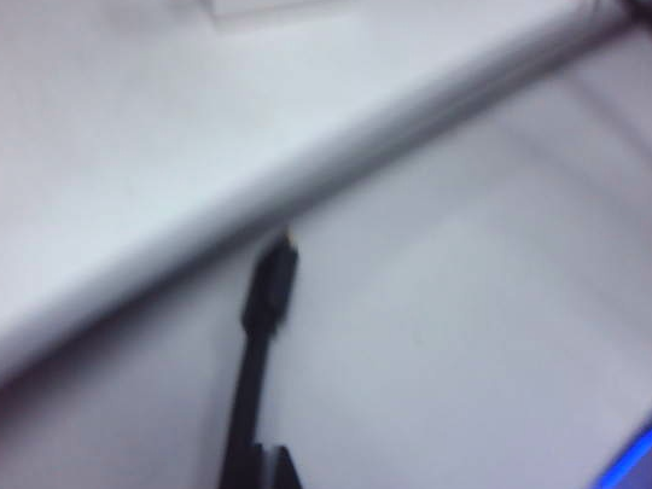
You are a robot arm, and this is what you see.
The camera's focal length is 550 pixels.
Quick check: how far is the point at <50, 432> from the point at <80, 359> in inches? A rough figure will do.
1 inch.
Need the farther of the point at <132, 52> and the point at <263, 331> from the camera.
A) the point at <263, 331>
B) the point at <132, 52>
B
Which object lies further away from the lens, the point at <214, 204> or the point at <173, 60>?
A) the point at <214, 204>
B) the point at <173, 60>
B
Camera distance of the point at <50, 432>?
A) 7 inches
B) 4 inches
A
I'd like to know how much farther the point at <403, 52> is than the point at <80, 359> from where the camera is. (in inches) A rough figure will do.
2 inches.
